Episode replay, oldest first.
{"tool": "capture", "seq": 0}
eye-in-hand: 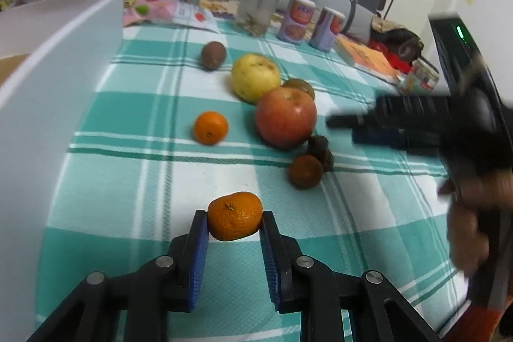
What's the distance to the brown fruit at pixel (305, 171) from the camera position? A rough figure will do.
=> about 20 centimeters
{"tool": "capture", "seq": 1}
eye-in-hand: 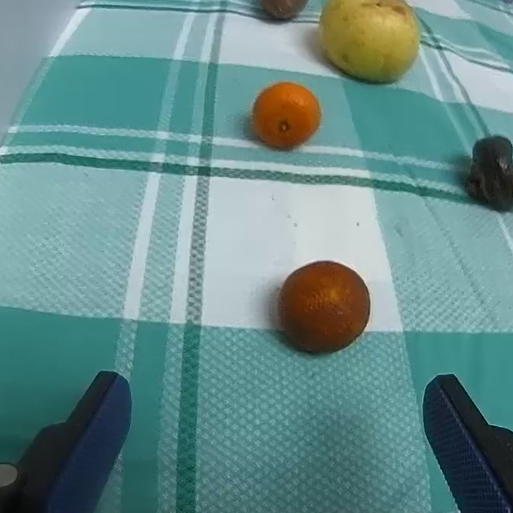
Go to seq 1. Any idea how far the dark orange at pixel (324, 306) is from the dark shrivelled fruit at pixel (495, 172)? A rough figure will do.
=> about 13 centimeters
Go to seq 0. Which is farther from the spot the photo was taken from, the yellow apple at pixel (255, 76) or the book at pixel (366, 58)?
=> the book
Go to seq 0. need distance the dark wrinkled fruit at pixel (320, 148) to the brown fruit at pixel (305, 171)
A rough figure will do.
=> about 4 centimeters
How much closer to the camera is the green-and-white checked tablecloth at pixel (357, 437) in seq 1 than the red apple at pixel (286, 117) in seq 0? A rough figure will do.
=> 7 centimeters
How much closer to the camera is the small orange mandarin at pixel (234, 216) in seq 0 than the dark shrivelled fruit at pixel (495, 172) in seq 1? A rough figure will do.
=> 11 centimeters
